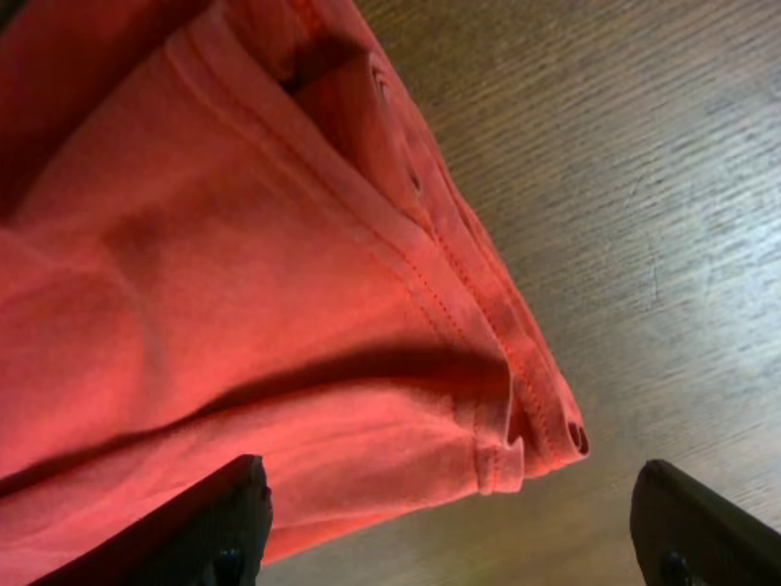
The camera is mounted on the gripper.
1. Relative to the gripper, how far over to the left or right is the red cloth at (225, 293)? Round it.
left: 7 centimetres
2. How much farther forward along the gripper's pointing direction is the red cloth than the fingertips? Round it.
7 centimetres
